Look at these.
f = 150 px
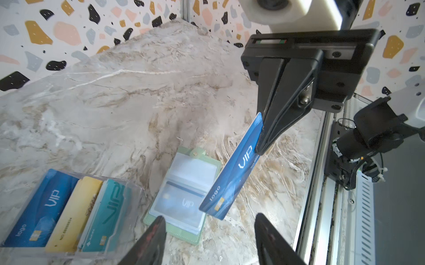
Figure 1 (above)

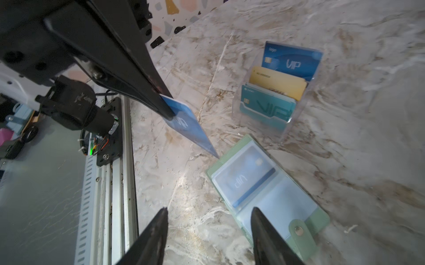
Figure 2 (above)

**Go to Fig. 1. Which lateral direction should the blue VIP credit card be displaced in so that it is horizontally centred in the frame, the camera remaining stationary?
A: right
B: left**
A: right

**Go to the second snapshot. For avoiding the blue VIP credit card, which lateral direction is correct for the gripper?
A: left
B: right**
A: left

